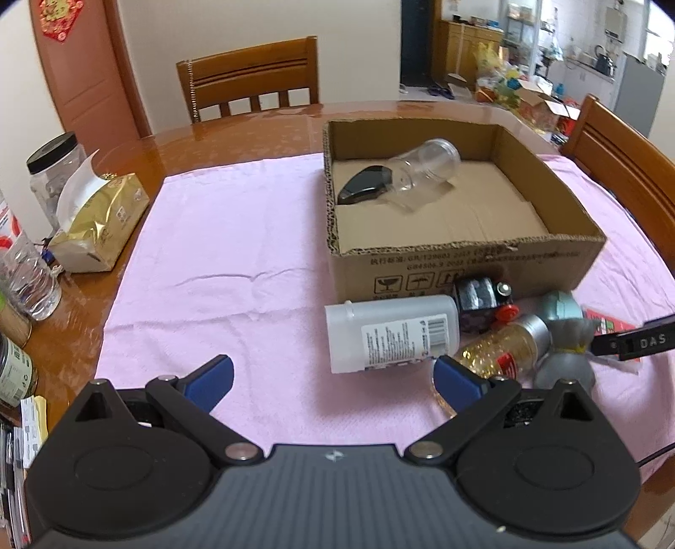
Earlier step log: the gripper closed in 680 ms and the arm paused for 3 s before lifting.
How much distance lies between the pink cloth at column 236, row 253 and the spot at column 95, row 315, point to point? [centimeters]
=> 17.7 cm
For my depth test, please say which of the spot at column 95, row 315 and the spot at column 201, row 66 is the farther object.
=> Looks like the spot at column 201, row 66.
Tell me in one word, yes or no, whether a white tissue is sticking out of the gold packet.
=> Yes
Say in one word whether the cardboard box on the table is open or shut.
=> Open
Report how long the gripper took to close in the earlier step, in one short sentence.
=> The gripper took 680 ms to close.
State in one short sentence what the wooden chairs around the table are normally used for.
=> They are normally used for sitting on.
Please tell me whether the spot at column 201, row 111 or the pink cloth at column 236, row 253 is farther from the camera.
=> The farther one is the spot at column 201, row 111.
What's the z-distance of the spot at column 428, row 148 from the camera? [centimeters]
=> 31.5 cm.
